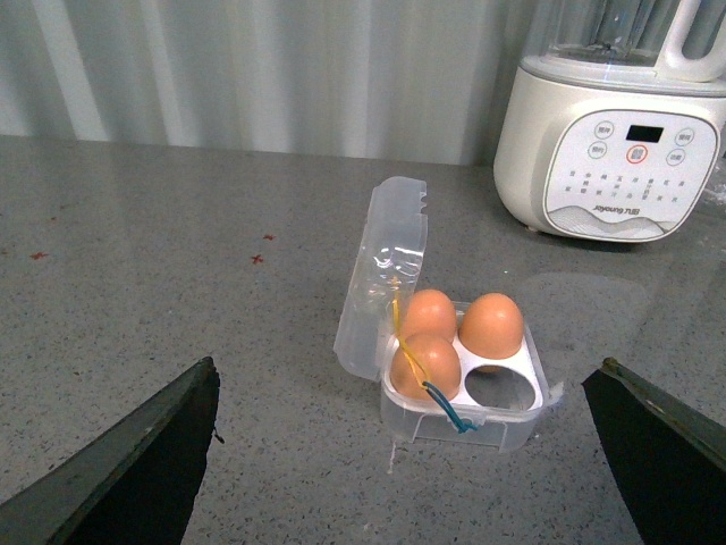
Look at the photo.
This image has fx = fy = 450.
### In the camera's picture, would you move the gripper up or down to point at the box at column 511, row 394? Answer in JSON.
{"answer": "down"}

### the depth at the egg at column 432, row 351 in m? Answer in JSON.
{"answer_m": 0.26}

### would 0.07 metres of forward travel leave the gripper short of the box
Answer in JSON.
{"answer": true}

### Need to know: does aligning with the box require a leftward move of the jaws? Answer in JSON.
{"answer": false}

